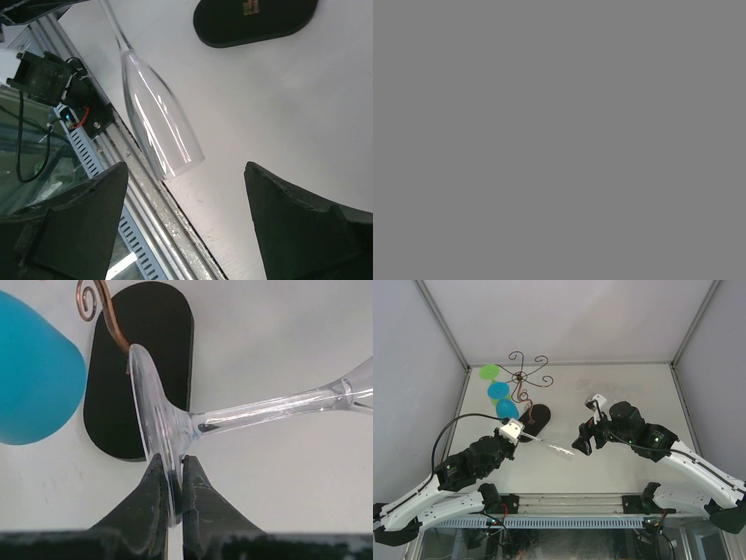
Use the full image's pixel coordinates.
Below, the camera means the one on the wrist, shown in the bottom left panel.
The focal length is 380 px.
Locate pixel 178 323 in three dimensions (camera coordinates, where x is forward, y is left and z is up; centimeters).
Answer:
(43.2, 1.0, 11.2)

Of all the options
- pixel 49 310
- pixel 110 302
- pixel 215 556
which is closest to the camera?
pixel 215 556

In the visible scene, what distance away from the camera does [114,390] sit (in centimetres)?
42.3

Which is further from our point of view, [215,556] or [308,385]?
[308,385]

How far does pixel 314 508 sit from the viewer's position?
1.174ft

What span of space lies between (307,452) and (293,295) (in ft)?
0.596

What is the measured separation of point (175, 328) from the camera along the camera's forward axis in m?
0.431

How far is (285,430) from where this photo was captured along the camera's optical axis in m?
0.385

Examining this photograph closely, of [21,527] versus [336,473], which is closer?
[336,473]

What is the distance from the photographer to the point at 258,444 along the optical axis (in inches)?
15.23

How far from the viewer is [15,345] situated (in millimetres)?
191

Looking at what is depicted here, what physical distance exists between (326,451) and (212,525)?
1.046 ft

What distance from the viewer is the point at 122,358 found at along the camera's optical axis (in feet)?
1.422

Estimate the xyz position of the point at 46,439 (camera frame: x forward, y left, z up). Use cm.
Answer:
(44.5, 16.7, -2.3)

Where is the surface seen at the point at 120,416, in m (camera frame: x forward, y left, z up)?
(0.412, 0.073, 0.004)

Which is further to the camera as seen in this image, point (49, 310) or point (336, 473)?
point (49, 310)

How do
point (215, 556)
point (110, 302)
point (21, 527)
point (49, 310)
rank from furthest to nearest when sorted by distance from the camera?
point (49, 310), point (21, 527), point (110, 302), point (215, 556)

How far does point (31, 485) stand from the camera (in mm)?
432

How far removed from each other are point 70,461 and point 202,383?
0.174m

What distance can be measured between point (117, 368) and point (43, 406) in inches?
8.57

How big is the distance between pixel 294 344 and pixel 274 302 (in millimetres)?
58

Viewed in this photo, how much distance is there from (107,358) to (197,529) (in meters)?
0.385

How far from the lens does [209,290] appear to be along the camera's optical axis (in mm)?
454
